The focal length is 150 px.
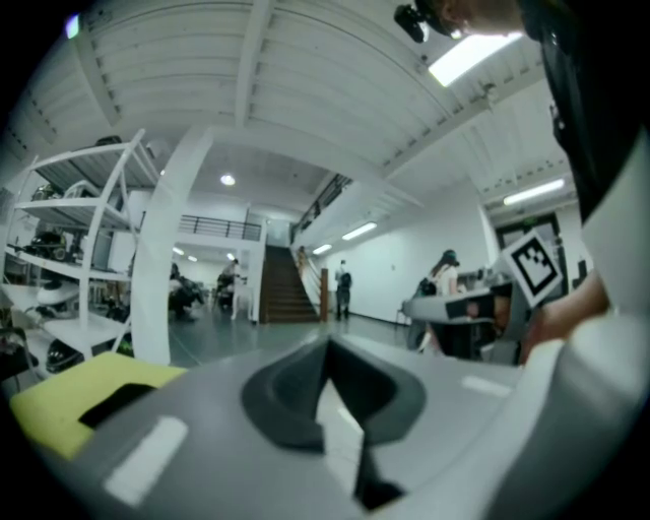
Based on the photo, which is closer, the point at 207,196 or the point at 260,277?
the point at 260,277

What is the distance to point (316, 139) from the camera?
165.2 cm

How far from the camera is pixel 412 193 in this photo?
2.492m

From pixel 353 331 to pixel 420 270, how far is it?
172.5 centimetres

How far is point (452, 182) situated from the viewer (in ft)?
7.000

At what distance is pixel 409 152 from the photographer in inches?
65.85

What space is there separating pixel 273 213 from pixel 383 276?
607.8 centimetres

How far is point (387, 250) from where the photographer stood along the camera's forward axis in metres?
3.542

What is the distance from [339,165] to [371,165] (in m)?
0.552

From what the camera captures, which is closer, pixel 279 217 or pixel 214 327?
pixel 214 327

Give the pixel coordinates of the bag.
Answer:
[117,401]

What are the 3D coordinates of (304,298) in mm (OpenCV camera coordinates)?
(-641, 1020, 4013)

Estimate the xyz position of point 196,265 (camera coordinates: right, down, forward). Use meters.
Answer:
(-5.657, 0.226, 5.387)

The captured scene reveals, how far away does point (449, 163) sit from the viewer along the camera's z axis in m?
1.763

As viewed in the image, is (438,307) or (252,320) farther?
(252,320)

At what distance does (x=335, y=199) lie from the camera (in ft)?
11.314

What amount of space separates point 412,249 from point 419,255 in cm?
21.3

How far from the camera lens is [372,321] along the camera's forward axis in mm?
3518

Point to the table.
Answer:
(60, 401)
